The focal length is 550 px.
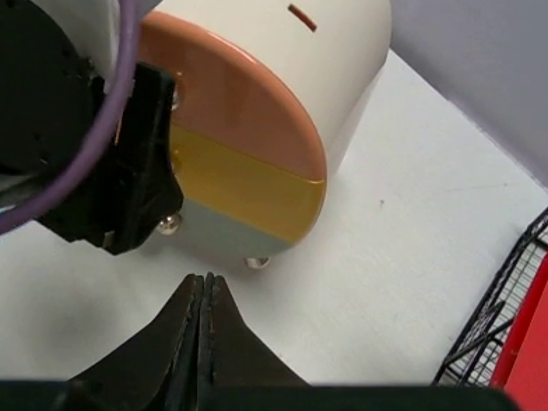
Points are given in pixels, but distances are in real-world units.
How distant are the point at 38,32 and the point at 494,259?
0.502 metres

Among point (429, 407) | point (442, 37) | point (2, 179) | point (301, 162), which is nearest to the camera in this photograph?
point (429, 407)

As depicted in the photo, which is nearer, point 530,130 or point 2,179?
point 2,179

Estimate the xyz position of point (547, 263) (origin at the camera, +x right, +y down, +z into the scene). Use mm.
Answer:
(143, 31, 297)

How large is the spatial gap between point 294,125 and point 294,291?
0.219 m

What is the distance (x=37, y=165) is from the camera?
0.517ft

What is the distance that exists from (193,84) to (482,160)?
41.0cm

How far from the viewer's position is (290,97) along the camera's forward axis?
325 mm

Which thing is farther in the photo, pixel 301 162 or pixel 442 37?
pixel 442 37

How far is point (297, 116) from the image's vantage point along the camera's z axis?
32.9cm

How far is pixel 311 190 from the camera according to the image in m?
0.369

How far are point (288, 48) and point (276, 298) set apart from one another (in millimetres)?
247

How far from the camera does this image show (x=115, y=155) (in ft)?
0.897

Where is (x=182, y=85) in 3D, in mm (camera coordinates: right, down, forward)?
(-57, -74, 339)

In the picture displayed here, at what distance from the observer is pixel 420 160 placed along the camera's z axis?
61.9cm

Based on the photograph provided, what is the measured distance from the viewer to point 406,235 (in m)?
0.561

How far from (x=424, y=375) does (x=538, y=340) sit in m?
0.252

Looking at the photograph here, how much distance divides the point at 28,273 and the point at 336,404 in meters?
0.506

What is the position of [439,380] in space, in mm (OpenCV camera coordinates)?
(143, 152, 480)

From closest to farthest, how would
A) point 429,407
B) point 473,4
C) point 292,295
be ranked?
point 429,407, point 292,295, point 473,4

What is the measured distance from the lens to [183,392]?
76 mm

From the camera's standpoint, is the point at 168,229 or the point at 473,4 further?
the point at 473,4

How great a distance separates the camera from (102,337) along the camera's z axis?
45.9 centimetres
